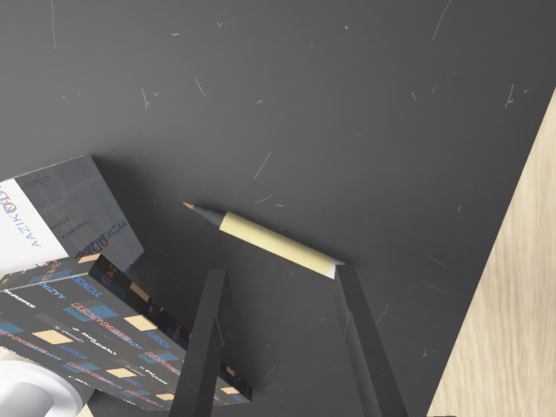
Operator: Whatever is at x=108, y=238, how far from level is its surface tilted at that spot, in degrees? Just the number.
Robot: 90
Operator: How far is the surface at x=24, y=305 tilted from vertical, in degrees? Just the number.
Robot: 74
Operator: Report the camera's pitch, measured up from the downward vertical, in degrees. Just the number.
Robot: 25
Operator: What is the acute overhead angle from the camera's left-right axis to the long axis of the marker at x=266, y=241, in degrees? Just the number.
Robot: 25
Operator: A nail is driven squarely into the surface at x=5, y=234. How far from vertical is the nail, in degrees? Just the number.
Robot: 0
